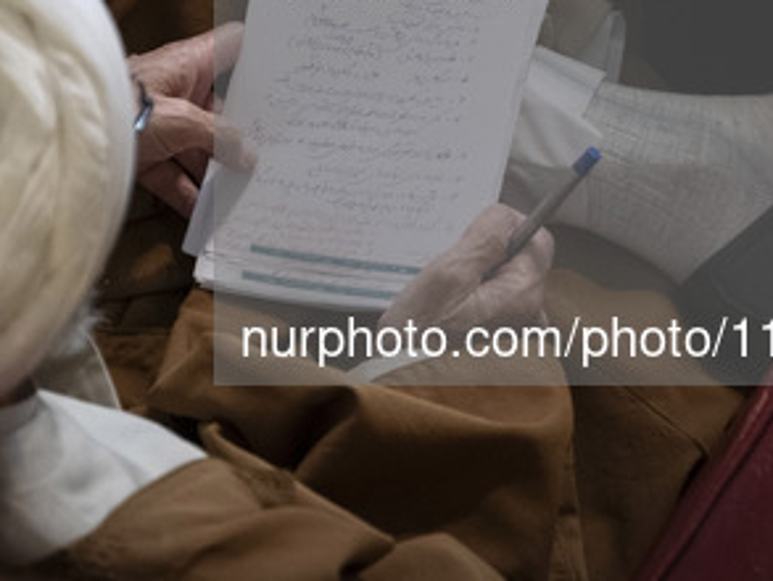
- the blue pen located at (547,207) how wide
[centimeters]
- 1.1 centimeters
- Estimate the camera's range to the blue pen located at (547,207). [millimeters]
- 1865 millimeters
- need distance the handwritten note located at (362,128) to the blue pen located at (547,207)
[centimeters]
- 14.6 centimeters
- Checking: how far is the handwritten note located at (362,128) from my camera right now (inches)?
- 76.2 inches
